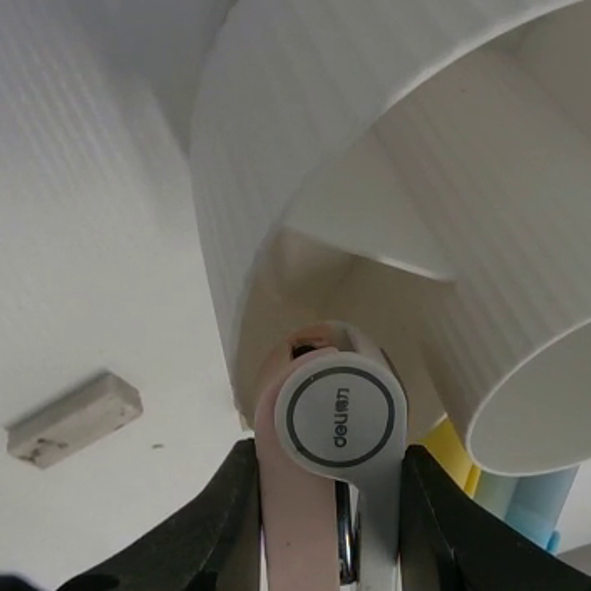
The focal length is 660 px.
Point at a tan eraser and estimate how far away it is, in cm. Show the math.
Location: (74, 421)
Endpoints: (12, 456), (132, 387)
Apparent size = sqrt((132 - 12)^2 + (456 - 387)^2) = 138 px
Physical size: about 5.8 cm
Depth = focal length * physical size / apparent size = 660 * 5.8 / 138 = 27.7 cm
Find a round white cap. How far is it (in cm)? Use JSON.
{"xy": [337, 417], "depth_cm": 12.2}
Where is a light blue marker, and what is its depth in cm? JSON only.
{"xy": [534, 496], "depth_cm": 18.4}
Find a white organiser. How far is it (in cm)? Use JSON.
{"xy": [350, 128], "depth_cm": 10.2}
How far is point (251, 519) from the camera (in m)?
0.093
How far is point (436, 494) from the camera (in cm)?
10.2
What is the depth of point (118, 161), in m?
0.195
